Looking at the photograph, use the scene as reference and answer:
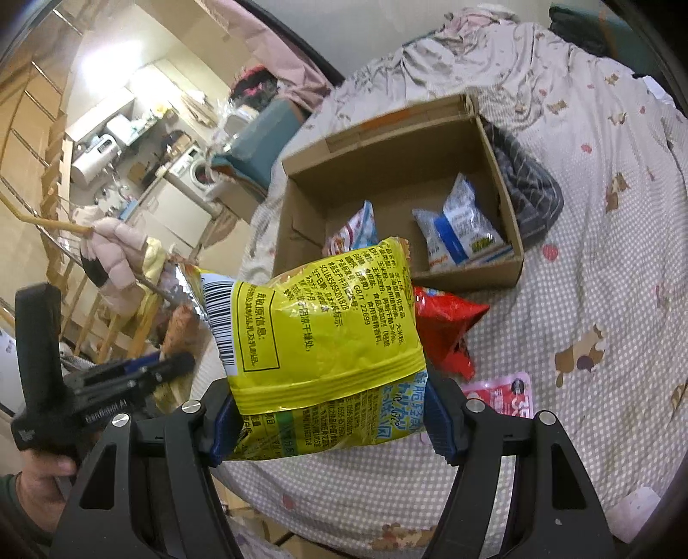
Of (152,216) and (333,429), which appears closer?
(333,429)

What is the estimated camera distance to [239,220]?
2.222 m

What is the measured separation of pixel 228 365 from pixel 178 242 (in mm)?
2751

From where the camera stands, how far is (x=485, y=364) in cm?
21.8

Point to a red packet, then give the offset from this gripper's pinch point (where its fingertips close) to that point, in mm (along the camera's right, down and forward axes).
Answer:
(443, 331), offset (86, 0, 66)

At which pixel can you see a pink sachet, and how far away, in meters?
(508, 394), 0.189 meters

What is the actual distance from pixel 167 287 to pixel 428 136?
7.468 ft

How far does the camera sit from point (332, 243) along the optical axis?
32.0 cm

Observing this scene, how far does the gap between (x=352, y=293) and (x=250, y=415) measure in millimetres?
54

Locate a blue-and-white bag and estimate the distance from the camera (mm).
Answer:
(458, 228), 260 mm

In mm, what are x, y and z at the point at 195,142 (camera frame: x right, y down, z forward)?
(-1630, -1708, 2502)

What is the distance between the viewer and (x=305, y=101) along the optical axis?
0.886 m

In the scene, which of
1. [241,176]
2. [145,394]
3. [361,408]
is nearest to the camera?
[361,408]

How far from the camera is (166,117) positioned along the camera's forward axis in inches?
85.42

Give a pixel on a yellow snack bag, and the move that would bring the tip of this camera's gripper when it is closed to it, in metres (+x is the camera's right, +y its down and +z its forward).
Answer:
(318, 340), offset (-0.006, -0.019, -0.046)

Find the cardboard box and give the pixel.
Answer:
(469, 279)

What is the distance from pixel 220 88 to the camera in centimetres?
254.5

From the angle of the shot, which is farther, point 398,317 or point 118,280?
point 118,280

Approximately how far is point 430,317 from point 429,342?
0.079 feet

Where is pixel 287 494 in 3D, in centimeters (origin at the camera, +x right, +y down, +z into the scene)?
(-5.3, 23.9, 23.2)

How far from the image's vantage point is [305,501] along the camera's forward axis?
0.719ft

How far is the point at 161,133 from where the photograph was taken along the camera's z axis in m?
2.288
